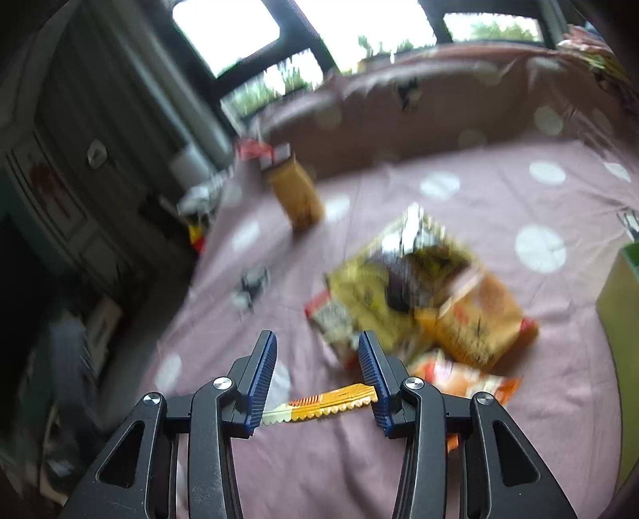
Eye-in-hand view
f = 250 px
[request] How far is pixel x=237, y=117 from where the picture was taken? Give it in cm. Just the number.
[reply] 118.0
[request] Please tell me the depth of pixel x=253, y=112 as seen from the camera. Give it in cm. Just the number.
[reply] 115.9
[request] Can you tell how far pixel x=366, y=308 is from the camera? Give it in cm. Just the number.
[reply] 20.6
